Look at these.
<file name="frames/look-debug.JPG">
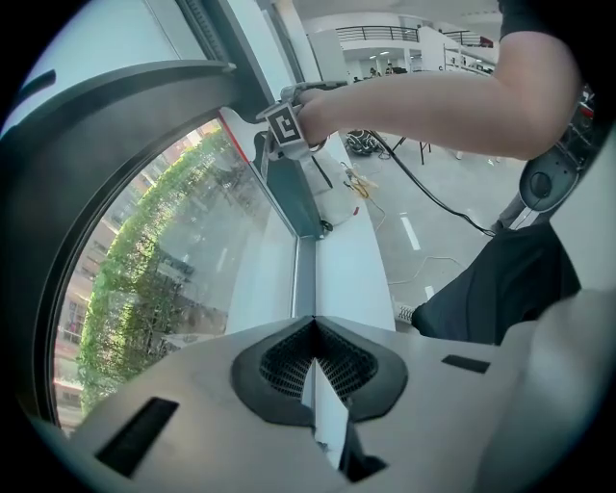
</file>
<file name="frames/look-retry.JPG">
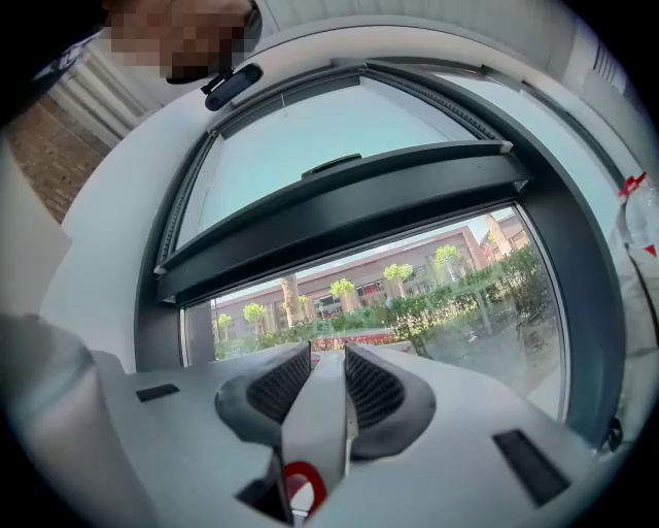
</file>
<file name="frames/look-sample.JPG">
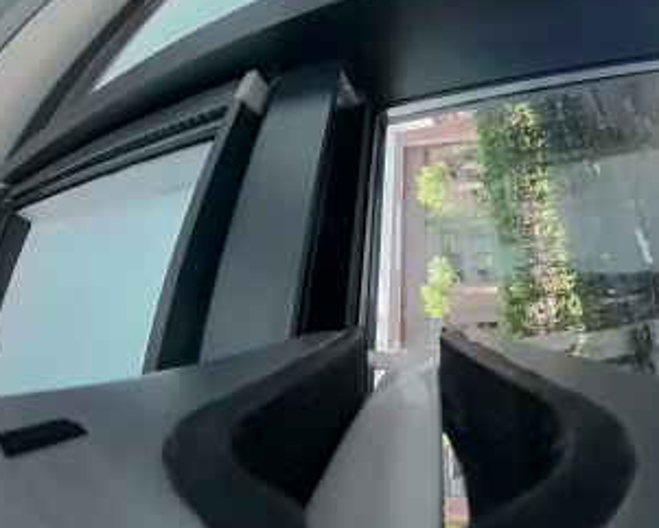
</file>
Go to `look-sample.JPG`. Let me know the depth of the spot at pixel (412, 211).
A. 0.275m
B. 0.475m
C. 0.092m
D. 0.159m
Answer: A
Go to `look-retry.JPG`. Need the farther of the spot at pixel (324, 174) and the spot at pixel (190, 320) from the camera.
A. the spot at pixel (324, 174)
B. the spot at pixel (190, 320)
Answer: B
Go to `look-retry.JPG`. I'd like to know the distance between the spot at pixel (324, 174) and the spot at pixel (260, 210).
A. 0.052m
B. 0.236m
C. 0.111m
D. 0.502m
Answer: C
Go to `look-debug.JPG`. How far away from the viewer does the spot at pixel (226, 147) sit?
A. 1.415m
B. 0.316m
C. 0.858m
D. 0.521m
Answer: B
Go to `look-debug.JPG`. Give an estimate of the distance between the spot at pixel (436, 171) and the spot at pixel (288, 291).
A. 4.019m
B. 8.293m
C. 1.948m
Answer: C
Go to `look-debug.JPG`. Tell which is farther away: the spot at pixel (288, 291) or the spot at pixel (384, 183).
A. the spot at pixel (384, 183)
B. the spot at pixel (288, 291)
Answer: A
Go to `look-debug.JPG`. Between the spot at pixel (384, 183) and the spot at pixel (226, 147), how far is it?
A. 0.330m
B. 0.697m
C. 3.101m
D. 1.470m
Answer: D
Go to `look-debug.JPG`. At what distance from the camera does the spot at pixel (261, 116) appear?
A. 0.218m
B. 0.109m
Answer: A
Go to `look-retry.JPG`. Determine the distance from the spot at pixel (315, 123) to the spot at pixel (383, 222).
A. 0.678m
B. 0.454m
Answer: B
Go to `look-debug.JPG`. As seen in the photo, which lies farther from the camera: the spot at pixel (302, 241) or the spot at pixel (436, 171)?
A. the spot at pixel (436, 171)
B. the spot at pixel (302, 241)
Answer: A
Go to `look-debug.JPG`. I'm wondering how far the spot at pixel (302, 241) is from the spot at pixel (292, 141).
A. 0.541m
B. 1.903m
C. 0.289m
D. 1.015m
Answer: A
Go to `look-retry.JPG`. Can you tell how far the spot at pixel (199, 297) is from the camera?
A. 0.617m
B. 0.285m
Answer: B
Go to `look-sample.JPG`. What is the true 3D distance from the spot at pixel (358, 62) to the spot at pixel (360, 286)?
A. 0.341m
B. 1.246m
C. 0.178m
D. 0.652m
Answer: C
